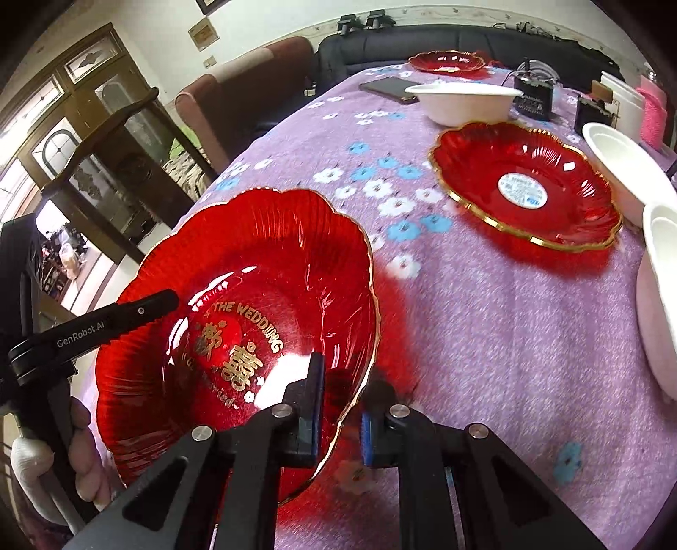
> Any dark phone in view? Reply YES or NO.
YES
> Identify whichever of the white bowl @ (461, 102) and the spot at pixel (331, 154) lies farther from the camera. Answer in a sentence.
It's the spot at pixel (331, 154).
> Which of the spot at pixel (339, 502) and the spot at pixel (356, 233) is the camera farther from? Answer in a sentence.
I'd go with the spot at pixel (356, 233).
> If I'm looking through this camera, how far away is the large red scalloped wedding plate @ (254, 296) (m)? Tell me briefly.
0.178 m from the camera.
> Find the distance between the spot at pixel (419, 158) and the camera. [m] Tell me briefly.
Somewhere near 0.207 m.
